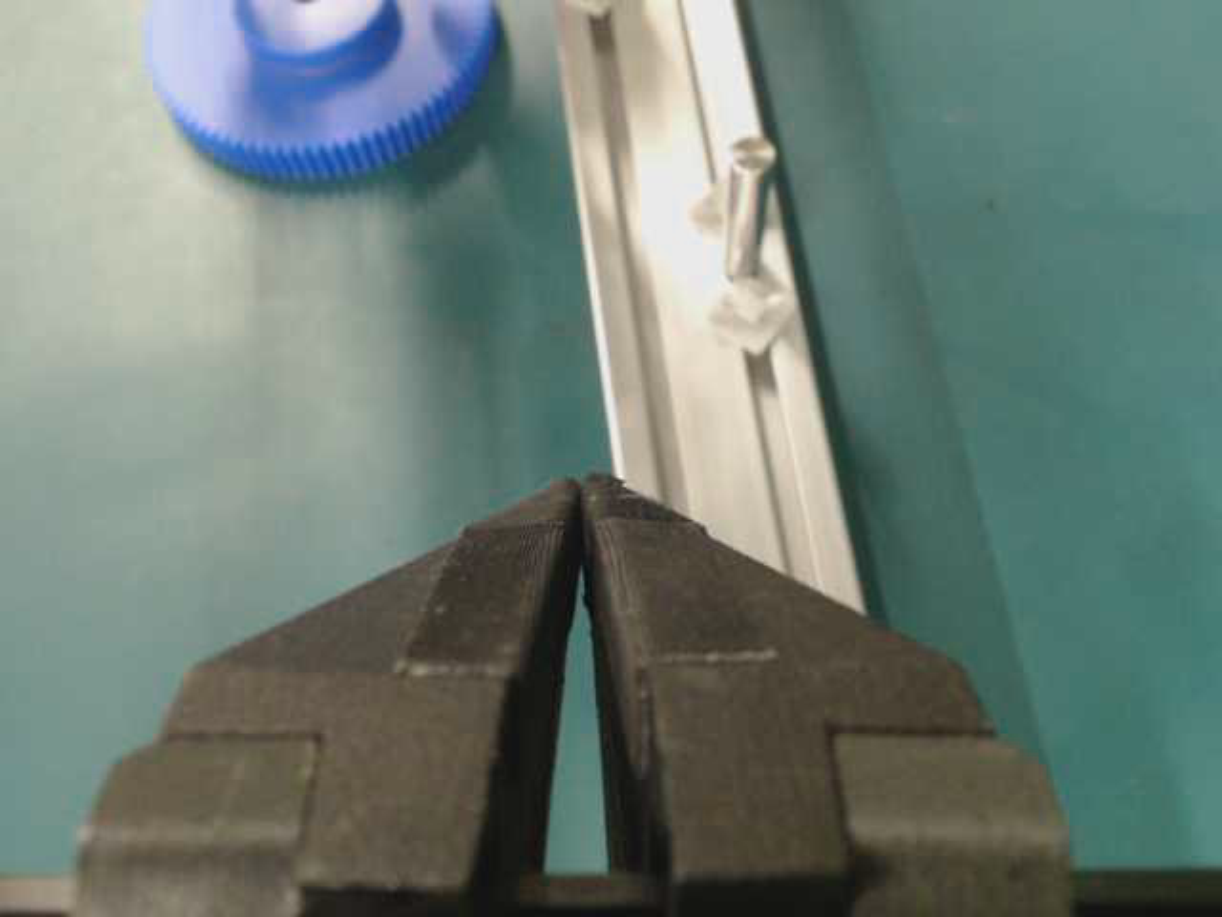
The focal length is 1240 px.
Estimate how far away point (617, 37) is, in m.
0.404
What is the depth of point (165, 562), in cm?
36.6
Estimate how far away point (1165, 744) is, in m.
0.328
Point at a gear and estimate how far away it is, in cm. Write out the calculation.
Position in the image: (316, 77)
Edge pixels: (157, 91), (476, 91)
Span in pixels = 476 - 157 = 319 px
Physical span ≈ 10.8 cm
Distance = focal length × physical span / span in pixels = 1240 × 10.8 / 319 = 42.0 cm
